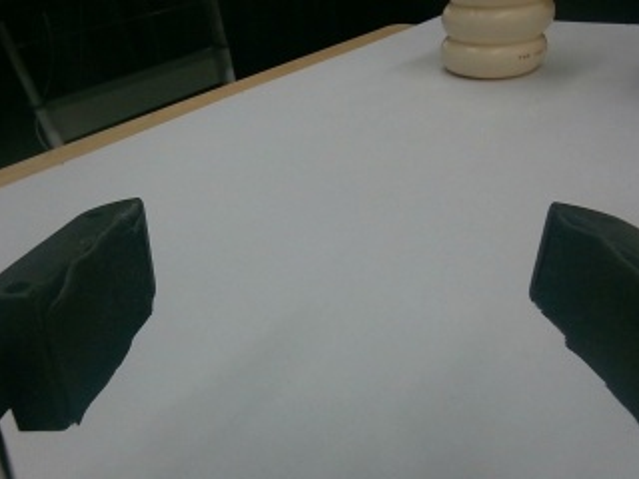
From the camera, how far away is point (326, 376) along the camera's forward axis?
18.0 centimetres

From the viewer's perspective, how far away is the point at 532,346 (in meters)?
0.183

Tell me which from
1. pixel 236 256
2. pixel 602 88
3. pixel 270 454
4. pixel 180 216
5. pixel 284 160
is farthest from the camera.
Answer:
pixel 602 88

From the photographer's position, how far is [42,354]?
0.208ft

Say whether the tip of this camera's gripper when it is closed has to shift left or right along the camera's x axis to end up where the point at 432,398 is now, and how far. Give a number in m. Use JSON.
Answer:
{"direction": "right", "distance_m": 0.036}

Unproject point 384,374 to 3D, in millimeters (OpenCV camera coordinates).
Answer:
(27, 55, 178)

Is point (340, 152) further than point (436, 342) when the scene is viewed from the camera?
Yes

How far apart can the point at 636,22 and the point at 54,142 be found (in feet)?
5.412

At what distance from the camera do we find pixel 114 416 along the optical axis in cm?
17.3

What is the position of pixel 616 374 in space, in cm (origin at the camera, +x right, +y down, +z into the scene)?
(5.2, 2.4, 7.6)

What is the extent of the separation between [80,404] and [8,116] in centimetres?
191.0

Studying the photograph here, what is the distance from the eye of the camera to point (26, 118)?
1550mm

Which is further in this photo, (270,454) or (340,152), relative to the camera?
(340,152)

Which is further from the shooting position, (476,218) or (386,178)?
(386,178)

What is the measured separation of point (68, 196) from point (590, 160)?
380 millimetres

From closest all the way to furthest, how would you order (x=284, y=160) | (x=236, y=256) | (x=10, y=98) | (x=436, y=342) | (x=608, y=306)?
(x=608, y=306), (x=436, y=342), (x=236, y=256), (x=284, y=160), (x=10, y=98)

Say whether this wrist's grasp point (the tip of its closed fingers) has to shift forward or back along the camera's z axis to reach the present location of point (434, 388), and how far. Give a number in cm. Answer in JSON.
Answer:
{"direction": "forward", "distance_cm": 6.0}

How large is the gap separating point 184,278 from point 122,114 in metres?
1.689

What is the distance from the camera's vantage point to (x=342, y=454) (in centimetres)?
15.3

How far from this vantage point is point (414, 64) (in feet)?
1.668

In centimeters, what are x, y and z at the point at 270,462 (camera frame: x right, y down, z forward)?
(-1.7, 7.9, 15.3)

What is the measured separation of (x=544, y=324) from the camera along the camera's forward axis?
191mm

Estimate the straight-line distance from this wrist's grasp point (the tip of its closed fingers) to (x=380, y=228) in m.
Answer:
0.150

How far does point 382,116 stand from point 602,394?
29.1 cm

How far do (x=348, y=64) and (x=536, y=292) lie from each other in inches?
19.56

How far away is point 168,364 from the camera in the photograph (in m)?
0.192

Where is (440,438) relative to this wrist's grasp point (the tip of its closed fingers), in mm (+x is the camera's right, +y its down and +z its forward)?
(35, 69, 43)
